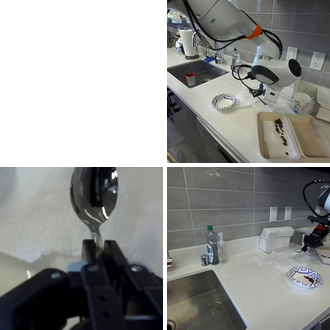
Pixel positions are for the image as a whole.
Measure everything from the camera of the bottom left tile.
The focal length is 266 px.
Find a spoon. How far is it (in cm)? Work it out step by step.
Position in the image: (94, 184)
Opposite edges: (70, 198), (115, 204)
Span in pixels = √((115 - 70)² + (204 - 198)²) = 45 px
True span ≈ 3.1 cm
Depth = focal length · true span / span in pixels = 266 · 3.1 / 45 = 18.3 cm
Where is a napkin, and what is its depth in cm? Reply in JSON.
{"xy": [34, 201], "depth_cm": 26.8}
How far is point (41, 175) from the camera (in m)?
0.278
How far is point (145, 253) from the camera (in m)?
0.260
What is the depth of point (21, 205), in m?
0.265
